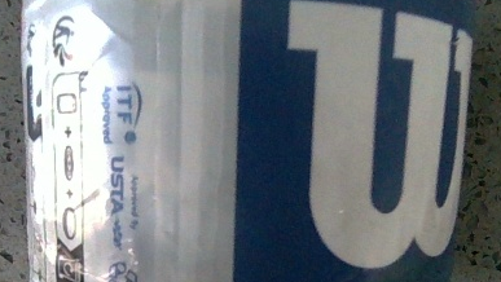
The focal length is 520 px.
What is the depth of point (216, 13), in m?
0.060
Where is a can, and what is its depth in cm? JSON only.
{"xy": [246, 66], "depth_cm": 6.1}
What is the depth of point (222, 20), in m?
0.060
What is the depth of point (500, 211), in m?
0.123
